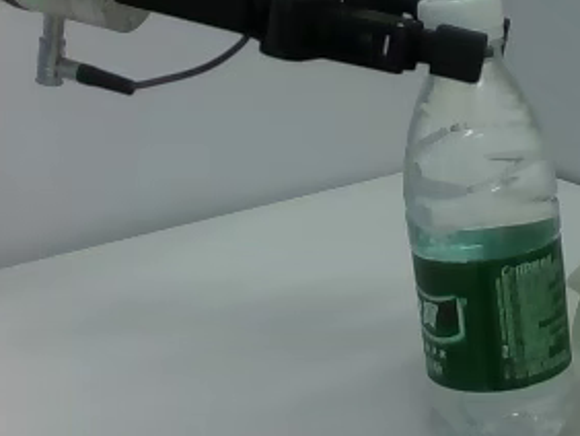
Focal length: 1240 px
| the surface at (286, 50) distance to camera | 18.3 inches |
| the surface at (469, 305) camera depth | 18.7 inches |
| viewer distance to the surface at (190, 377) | 24.3 inches |
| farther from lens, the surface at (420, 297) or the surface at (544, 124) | the surface at (544, 124) |
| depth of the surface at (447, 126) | 18.6 inches |
